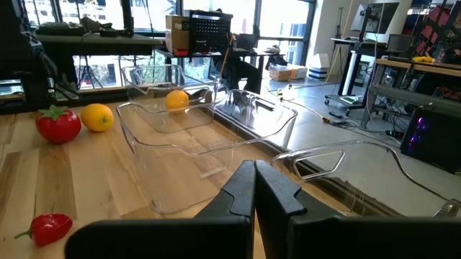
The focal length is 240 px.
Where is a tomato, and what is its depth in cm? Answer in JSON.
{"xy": [58, 124], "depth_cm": 42.0}
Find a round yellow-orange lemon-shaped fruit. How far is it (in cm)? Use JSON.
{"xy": [96, 116], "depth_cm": 48.0}
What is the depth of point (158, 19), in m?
3.286
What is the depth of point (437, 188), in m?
1.952
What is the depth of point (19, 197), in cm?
31.1
